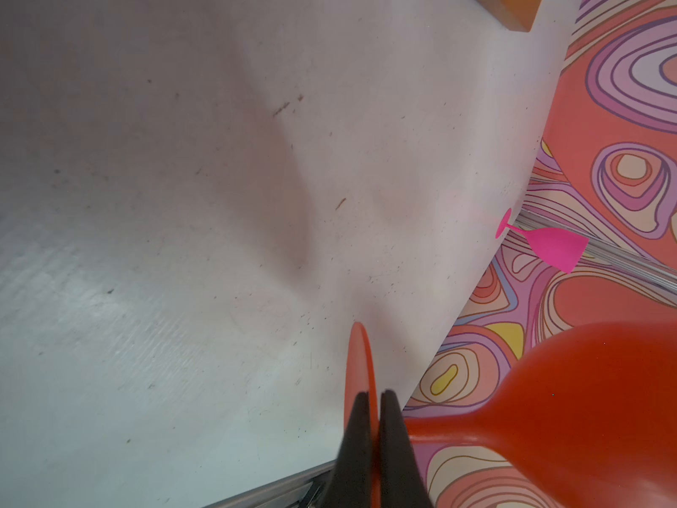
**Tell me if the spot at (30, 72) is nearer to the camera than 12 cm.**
Yes

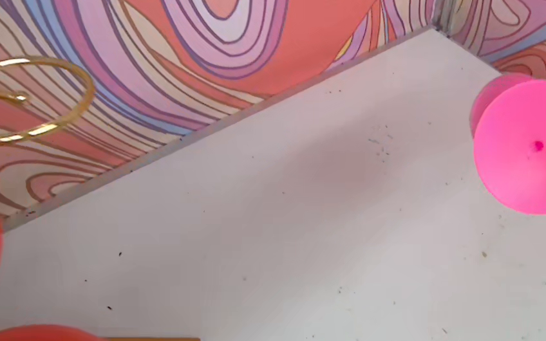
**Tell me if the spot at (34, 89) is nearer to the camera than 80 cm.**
Yes

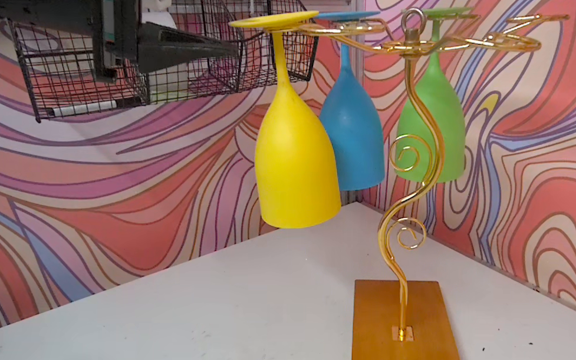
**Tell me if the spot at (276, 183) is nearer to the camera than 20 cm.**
No

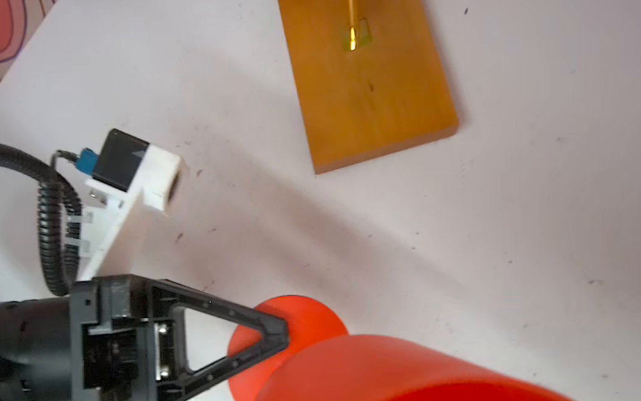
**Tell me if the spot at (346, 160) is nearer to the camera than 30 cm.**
No

